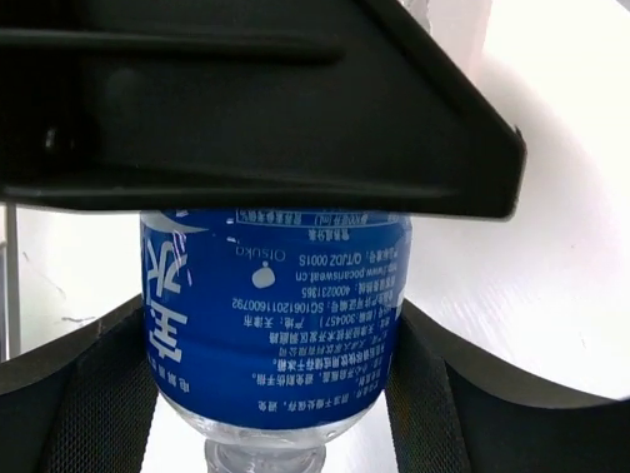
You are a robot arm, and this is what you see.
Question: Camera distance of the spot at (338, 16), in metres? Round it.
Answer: roughly 0.08 metres

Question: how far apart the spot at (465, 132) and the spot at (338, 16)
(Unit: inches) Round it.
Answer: roughly 1 inch

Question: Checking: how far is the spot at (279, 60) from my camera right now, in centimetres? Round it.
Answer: roughly 8 centimetres

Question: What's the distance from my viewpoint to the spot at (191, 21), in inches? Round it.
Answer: roughly 3 inches

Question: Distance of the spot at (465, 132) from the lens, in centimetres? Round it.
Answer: roughly 8 centimetres

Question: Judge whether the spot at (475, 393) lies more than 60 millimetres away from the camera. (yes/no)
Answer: yes

